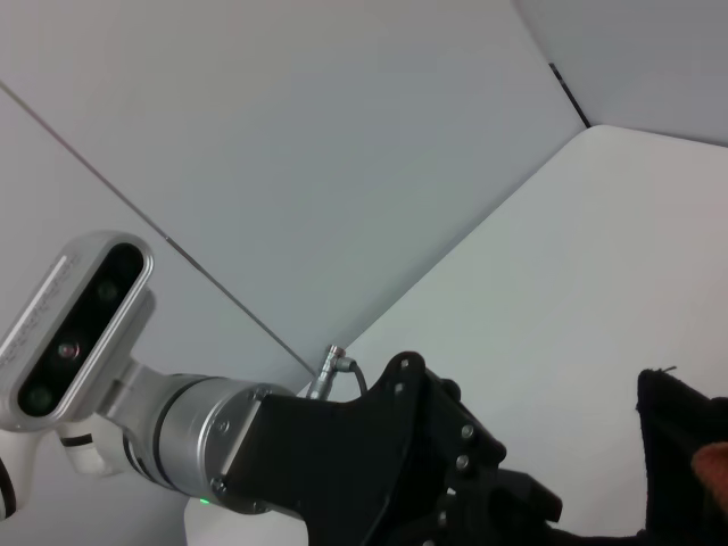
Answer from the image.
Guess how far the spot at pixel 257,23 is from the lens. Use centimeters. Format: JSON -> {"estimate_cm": 60.9}
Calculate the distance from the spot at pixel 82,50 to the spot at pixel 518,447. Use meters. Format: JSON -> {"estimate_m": 0.468}
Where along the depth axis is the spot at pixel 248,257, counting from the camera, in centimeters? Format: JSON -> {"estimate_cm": 68.4}
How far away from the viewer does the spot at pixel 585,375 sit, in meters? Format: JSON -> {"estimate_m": 0.499}
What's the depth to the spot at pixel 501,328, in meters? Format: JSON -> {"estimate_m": 0.595}
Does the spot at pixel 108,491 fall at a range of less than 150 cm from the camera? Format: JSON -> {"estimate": true}
